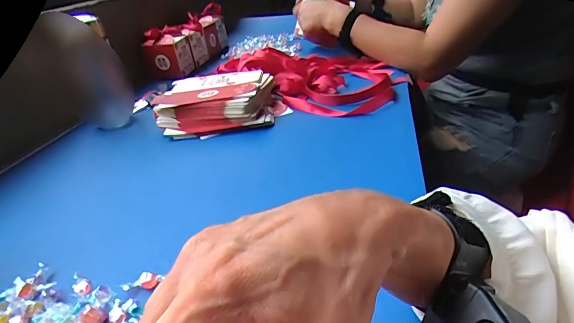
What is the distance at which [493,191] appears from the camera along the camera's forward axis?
830 millimetres

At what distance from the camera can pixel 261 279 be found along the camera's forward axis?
12.7 centimetres

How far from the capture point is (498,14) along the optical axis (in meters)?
0.675

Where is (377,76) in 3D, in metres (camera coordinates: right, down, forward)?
(0.182, -0.171, 0.714)

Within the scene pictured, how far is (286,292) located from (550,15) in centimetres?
79.9

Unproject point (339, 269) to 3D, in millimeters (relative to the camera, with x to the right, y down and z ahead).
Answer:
(20, 40, 133)

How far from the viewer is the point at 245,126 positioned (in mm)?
579

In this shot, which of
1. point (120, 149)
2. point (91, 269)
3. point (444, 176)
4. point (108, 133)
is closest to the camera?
point (91, 269)

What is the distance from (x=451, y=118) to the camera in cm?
90.9

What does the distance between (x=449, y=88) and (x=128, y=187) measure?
0.780 metres

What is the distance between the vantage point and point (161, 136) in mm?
594

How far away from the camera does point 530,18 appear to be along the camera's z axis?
650 millimetres

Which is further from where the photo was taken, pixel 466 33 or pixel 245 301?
pixel 466 33

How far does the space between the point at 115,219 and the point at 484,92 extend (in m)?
0.816

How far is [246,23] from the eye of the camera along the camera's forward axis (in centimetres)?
175.2

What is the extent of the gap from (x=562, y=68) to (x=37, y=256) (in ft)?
3.352

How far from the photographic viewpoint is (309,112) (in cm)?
61.5

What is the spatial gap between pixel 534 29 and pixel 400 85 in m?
0.292

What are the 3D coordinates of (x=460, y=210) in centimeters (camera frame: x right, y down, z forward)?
(11.5, 3.3, 23.3)

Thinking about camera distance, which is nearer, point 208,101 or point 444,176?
point 208,101

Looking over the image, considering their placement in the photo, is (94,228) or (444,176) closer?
(94,228)

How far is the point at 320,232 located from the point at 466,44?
722mm

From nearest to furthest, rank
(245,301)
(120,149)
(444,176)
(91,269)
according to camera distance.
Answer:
(245,301)
(91,269)
(120,149)
(444,176)
